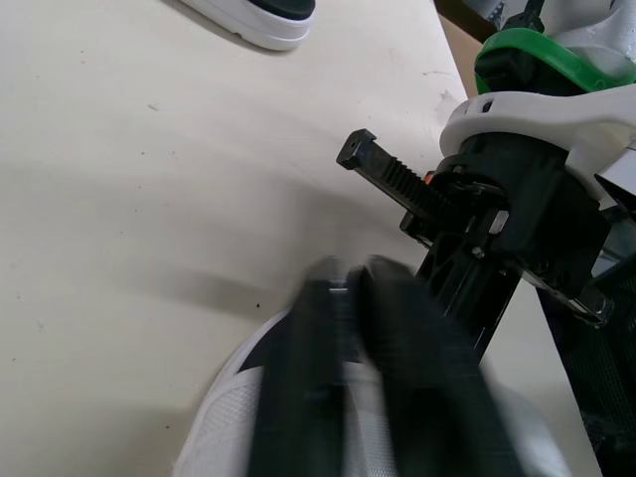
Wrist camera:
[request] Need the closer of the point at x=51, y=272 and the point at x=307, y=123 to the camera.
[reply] The point at x=51, y=272.
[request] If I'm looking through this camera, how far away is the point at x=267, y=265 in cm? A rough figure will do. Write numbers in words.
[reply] Seventeen centimetres.
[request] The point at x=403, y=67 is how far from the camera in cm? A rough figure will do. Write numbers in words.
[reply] Thirty-six centimetres.
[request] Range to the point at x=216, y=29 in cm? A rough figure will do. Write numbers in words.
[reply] Twenty-four centimetres.
